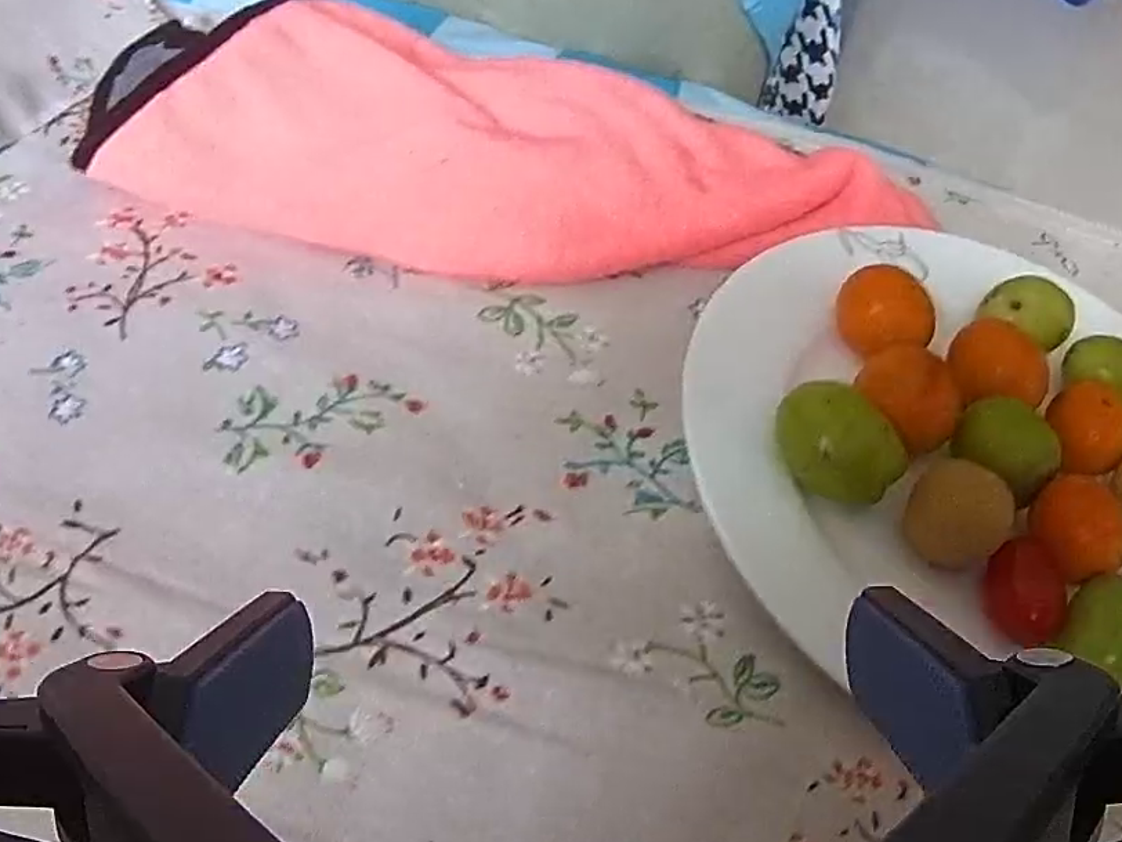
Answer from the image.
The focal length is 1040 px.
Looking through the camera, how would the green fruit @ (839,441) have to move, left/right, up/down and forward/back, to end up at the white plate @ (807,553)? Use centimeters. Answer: Left: 1.0 centimeters; down: 2.7 centimeters; back: 0.8 centimeters.
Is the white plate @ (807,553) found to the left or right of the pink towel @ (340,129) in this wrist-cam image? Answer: Right.
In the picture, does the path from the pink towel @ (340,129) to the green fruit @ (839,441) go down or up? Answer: Down.
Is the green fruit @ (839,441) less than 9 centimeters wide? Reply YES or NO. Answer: YES.
